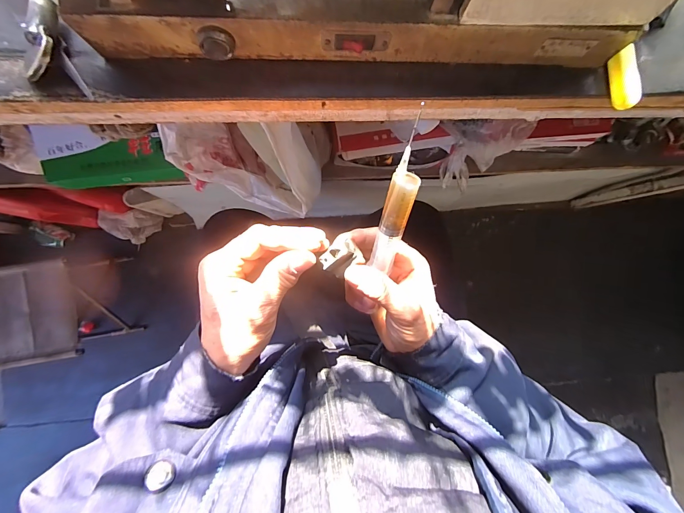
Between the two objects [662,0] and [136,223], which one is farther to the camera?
[136,223]

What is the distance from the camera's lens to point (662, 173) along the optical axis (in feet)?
2.782

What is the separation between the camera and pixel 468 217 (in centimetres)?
113.0

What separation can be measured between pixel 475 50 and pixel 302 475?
13.68 inches

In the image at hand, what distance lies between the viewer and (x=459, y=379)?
0.303m

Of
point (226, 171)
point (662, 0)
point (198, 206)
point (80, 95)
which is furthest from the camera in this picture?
point (198, 206)

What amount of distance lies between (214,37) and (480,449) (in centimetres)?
35.6

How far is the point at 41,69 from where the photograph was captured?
25.8 centimetres

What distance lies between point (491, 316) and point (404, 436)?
106.4 cm

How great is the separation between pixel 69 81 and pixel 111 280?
0.840m

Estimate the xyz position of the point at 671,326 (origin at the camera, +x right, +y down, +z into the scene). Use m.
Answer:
(1.080, 0.230, 1.071)

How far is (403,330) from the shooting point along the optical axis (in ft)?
0.923

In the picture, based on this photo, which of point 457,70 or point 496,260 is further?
point 496,260

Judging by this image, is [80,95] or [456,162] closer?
[80,95]

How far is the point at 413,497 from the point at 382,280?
0.482 feet

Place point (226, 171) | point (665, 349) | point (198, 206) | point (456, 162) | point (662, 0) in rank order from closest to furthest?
point (662, 0) → point (226, 171) → point (456, 162) → point (198, 206) → point (665, 349)

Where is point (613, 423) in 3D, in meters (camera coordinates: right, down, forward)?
(0.868, 0.534, 1.043)

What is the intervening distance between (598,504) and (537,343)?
3.501ft

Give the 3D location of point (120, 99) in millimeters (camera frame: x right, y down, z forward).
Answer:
(-192, -136, 283)

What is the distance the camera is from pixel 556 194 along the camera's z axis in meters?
1.046

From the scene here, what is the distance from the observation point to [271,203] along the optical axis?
52.3 centimetres

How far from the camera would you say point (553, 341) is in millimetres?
1133

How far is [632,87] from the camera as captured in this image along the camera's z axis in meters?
0.291
